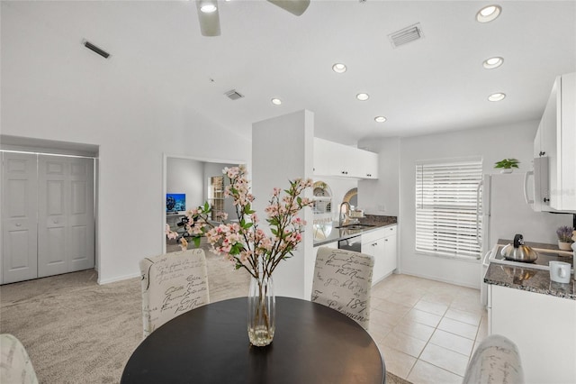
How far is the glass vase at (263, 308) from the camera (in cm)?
113.3
